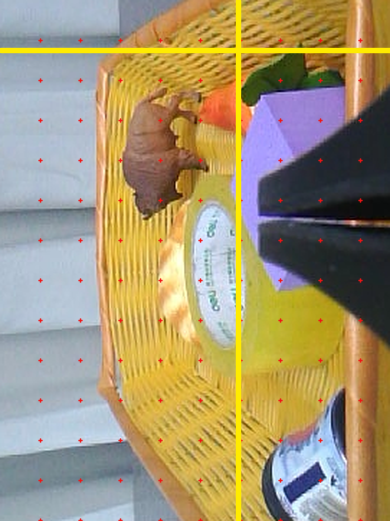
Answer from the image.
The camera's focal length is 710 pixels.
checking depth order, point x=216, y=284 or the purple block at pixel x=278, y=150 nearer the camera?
The purple block at pixel x=278, y=150
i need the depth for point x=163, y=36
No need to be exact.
429 millimetres
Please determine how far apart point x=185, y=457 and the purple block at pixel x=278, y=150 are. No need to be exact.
244 millimetres
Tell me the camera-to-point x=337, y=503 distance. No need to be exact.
299 millimetres
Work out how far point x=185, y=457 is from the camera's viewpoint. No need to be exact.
459 millimetres
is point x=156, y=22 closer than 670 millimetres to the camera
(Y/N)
Y
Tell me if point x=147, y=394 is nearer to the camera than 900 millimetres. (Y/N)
Y
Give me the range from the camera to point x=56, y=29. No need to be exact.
726 millimetres
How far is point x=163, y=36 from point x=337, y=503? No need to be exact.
278 millimetres
